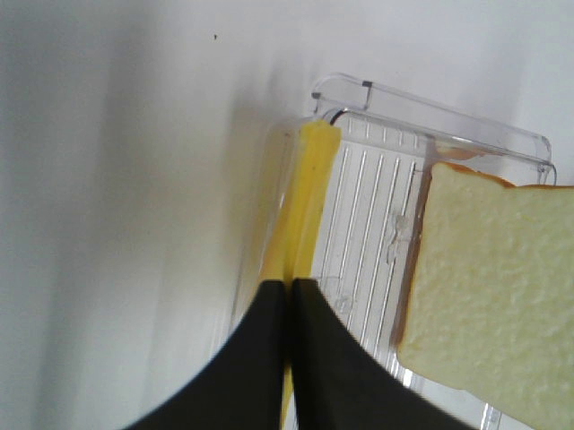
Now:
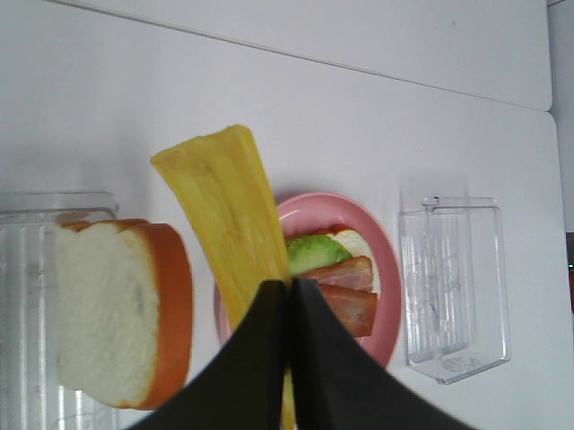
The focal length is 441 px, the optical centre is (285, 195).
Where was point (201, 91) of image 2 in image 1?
out of view
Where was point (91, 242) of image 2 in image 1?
[563, 211]
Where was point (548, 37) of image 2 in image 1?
out of view
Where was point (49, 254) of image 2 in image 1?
[412, 199]
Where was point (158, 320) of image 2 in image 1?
out of view
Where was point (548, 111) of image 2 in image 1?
out of view
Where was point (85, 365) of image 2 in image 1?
[502, 369]
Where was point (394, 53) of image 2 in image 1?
out of view
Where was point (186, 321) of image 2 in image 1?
out of view
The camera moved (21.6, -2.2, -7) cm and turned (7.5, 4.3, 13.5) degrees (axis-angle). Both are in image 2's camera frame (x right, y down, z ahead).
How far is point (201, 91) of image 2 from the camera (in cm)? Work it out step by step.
In image 1: out of view, so can't triangulate
Estimated depth ≈ 38.5 cm
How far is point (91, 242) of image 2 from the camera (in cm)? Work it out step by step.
In image 1: (563, 211)
Lens distortion: small
Without the rotation = (563, 211) rotated by (-7.5, -4.3, -13.5) degrees = (523, 207)
Shift in x = 523 − 91 = 432 px
Pixels from centre = 523 − 285 = 238 px
Depth = (focal length × move right − pixels from centre × move ahead) ÷ shift = (441 × 21.6 − 238 × (-7)) ÷ 432 = (9525.6 − (-1666)) ÷ 432 = 11191.6 ÷ 432 = 25.9 cm
